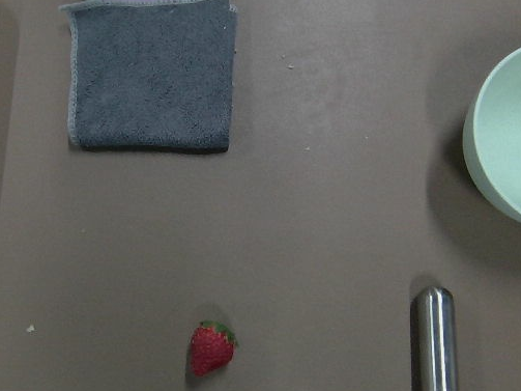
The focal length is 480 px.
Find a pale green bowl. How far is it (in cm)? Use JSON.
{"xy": [512, 123], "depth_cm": 36.2}
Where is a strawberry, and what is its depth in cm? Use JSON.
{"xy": [212, 339], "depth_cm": 32.2}
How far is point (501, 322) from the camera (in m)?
0.351
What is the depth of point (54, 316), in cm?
35.2
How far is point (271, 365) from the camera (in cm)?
34.7
